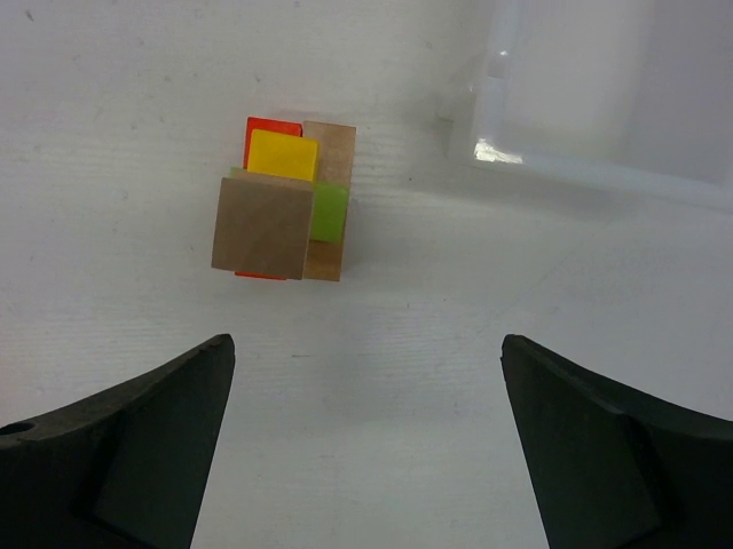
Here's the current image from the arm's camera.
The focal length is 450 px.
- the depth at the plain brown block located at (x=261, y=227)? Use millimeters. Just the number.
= 123
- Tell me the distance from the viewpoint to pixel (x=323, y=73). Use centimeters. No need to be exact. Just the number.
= 23
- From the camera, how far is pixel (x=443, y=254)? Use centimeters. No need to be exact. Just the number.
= 25
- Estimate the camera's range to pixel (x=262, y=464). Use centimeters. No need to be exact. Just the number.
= 26
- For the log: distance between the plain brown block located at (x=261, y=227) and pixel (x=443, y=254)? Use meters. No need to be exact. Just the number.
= 0.15
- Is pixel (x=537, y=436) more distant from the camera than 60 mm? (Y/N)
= Y
